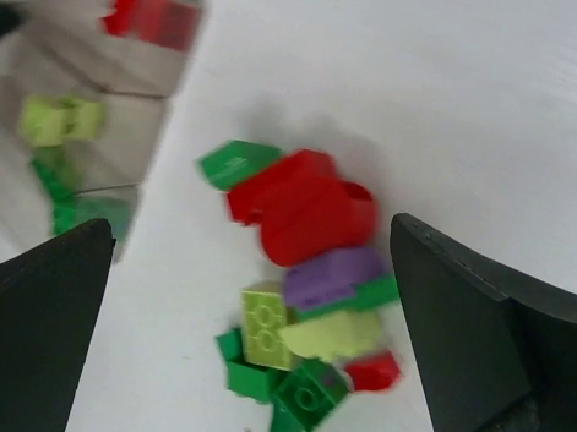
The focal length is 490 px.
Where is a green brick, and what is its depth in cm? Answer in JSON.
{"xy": [233, 163], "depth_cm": 28.0}
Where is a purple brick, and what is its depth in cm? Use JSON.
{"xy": [326, 279], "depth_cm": 23.2}
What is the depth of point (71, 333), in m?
0.118
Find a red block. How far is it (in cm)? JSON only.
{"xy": [375, 373], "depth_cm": 27.2}
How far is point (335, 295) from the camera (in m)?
0.236
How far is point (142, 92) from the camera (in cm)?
33.7
